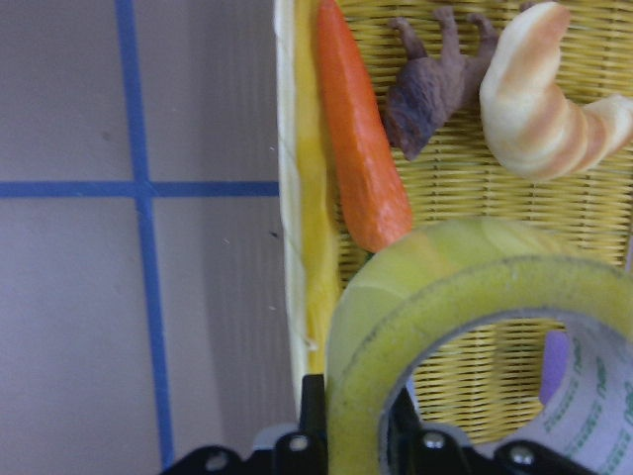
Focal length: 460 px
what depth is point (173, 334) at around 311 mm
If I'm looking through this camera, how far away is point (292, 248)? around 237 mm
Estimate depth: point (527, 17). around 230 mm
